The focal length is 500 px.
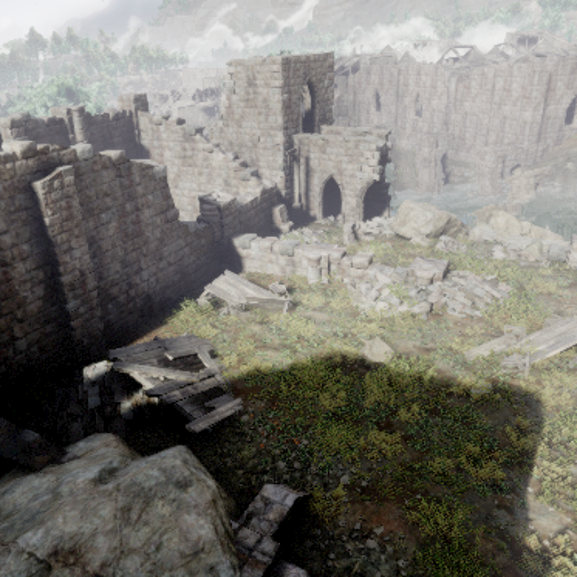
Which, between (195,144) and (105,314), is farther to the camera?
(195,144)

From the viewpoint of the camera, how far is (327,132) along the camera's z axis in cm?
3359

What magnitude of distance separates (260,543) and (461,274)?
48.4 ft

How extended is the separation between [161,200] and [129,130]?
41.0 ft

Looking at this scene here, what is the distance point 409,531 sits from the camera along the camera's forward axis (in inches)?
401

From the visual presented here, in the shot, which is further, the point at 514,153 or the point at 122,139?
the point at 514,153

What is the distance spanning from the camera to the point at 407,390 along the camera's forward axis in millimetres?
13904

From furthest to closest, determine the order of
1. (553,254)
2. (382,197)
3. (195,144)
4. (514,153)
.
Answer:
(514,153)
(382,197)
(195,144)
(553,254)

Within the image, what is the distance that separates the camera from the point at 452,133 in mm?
55145

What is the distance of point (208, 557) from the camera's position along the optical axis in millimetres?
8468

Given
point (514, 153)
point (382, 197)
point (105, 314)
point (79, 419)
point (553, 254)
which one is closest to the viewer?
point (79, 419)

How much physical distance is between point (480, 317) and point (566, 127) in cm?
4020

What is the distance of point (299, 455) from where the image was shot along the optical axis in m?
12.3

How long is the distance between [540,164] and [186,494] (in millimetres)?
48719

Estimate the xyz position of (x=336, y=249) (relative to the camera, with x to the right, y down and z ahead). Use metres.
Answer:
(1.99, -1.72, 21.82)

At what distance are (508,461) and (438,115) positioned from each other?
52.2m

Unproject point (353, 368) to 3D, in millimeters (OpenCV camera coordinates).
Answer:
(1937, 2462, 15642)

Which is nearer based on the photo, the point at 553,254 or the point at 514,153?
the point at 553,254

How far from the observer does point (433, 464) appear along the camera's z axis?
1151cm

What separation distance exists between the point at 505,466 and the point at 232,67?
27.5m

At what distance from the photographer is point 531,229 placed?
29.3 meters

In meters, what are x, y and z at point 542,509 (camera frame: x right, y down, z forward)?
(5.02, 4.41, 10.55)

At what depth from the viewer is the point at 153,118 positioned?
28.8 m
